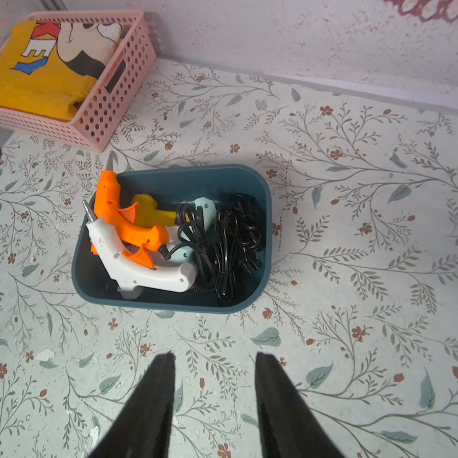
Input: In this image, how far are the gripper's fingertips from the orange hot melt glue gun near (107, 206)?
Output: 10.4 inches
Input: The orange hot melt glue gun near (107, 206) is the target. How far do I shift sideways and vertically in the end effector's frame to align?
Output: left 5.2 inches, down 1.3 inches
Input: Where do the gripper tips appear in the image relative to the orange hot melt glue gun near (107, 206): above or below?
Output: below
